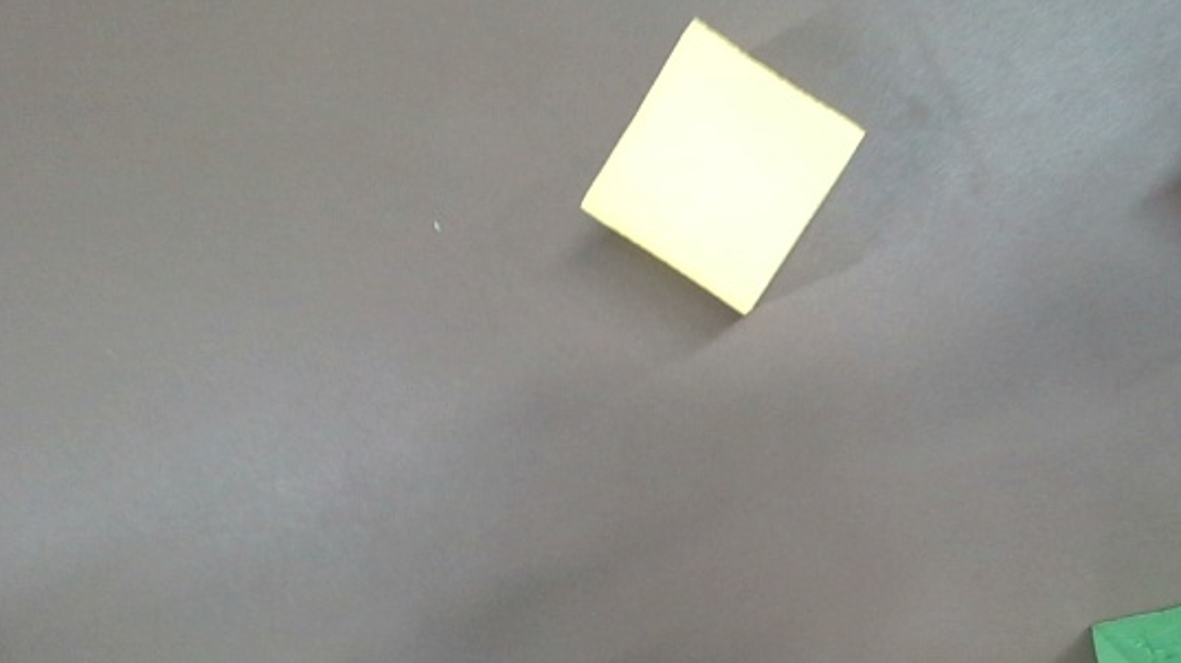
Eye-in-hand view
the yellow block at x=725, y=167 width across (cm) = 6
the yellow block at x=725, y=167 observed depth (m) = 0.25
